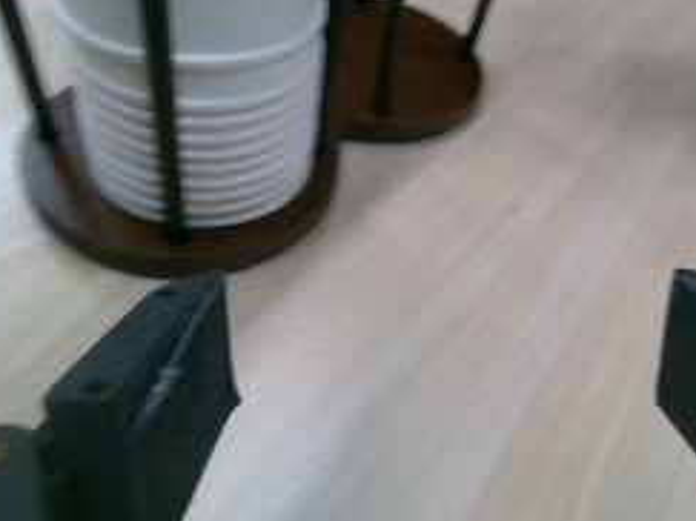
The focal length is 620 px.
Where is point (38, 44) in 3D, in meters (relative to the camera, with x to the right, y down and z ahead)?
(-0.130, -0.091, 0.271)

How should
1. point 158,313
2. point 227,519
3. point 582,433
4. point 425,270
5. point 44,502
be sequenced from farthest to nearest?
point 425,270 > point 582,433 > point 227,519 > point 158,313 > point 44,502

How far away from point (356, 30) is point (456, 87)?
0.058 metres

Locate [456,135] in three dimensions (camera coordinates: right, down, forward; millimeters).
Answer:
(47, -53, 264)

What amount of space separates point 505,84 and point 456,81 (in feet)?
0.123

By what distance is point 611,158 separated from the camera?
0.268m

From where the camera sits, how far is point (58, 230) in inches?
7.70

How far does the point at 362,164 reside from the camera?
24.4 cm

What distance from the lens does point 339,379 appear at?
17.8cm

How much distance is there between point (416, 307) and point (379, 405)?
0.038m

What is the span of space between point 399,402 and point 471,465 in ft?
0.085

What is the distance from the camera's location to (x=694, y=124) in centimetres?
29.7

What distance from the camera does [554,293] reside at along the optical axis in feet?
0.690

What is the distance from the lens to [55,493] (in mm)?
66

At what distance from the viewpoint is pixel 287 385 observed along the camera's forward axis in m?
0.175

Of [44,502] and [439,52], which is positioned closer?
[44,502]

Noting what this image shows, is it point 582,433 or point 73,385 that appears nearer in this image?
point 73,385

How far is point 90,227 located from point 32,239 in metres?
0.022

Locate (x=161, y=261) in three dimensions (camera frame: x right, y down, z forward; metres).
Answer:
(-0.055, 0.001, 0.190)

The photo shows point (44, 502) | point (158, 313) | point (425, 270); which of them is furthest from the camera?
point (425, 270)

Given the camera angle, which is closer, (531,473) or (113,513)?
(113,513)

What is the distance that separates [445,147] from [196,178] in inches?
4.58

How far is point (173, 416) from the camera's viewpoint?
0.256ft
